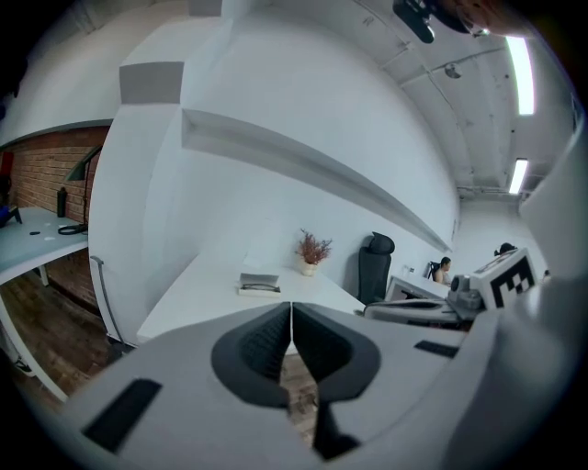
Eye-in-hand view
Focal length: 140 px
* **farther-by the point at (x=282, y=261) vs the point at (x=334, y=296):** 24.6 cm
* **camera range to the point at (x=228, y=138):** 64.7 cm
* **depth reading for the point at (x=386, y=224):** 124.5 cm
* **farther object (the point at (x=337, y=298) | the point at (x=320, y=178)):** the point at (x=320, y=178)
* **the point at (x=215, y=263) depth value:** 63.9 cm
